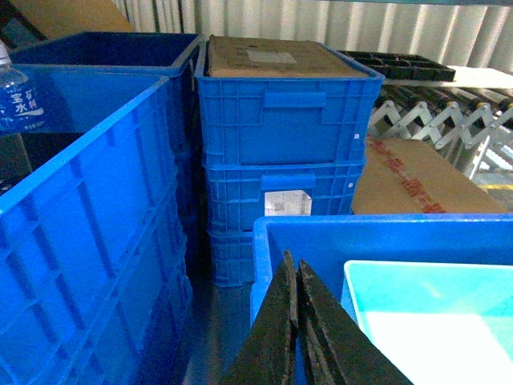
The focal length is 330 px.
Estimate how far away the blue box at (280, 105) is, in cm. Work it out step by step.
Physical size ≈ 29.9 cm
Edges: (200, 105), (373, 105)
Size in the image = 373 − 200 = 173 px
Depth = focal length × physical size / size in the image = 330 × 29.9 / 173 = 57.0 cm
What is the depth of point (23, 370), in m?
0.232
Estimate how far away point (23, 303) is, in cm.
22.6
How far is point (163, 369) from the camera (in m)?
0.552
